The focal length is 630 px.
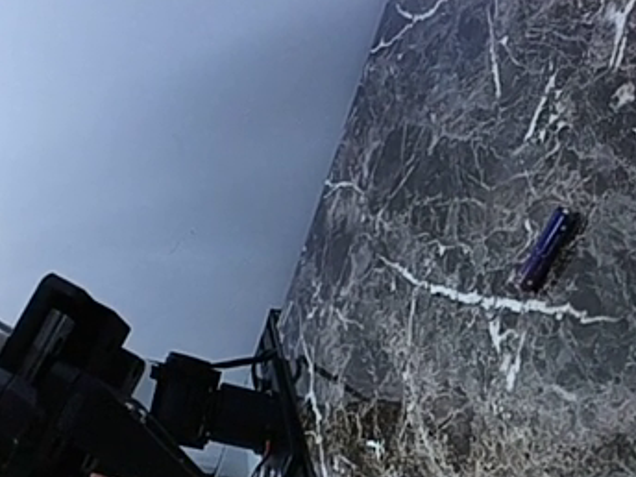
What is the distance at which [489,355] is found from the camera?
1.010ft

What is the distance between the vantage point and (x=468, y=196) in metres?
0.379

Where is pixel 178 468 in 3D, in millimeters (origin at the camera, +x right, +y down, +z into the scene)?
(-41, 69, 179)

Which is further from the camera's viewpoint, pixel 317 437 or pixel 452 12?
pixel 317 437

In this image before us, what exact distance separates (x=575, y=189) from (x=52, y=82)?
0.642m

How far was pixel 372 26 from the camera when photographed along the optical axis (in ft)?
2.439

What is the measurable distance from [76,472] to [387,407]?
0.260m

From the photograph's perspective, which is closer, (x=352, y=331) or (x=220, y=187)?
(x=352, y=331)

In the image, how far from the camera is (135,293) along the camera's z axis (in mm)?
801

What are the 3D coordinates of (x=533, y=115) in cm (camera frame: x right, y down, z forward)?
(11.7, -6.5, 32.4)

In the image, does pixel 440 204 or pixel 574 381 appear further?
pixel 440 204

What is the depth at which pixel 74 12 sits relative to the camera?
689mm

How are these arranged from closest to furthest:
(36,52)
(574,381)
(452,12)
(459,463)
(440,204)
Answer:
(574,381) → (459,463) → (440,204) → (452,12) → (36,52)

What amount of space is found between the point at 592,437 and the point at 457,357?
0.401ft

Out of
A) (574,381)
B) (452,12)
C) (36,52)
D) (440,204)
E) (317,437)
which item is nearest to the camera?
(574,381)

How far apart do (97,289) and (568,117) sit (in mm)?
659

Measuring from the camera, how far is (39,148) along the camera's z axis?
72.8cm

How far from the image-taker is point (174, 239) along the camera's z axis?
78.7 centimetres

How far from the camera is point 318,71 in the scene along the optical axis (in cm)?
75.2

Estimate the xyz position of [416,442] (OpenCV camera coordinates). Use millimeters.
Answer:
(57, 118, 351)

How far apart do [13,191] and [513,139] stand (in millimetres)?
634

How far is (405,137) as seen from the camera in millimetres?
518

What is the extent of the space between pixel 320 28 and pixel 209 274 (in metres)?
0.339
